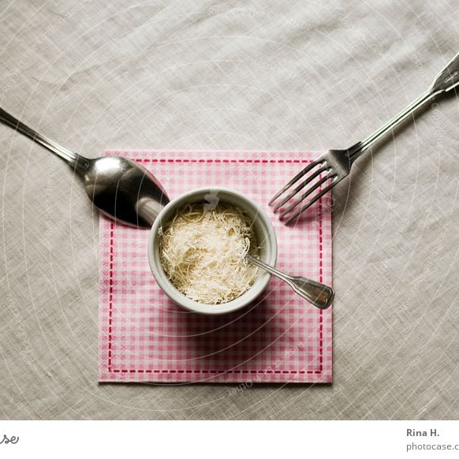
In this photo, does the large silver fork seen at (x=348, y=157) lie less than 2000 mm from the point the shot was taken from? Yes.
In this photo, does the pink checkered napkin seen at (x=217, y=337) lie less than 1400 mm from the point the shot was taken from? Yes.
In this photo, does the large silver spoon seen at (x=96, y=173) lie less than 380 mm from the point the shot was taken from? No.
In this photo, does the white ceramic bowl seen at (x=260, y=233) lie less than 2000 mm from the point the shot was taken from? Yes.
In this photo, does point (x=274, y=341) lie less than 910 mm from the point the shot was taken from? Yes.
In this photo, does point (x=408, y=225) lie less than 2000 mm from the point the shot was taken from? Yes.
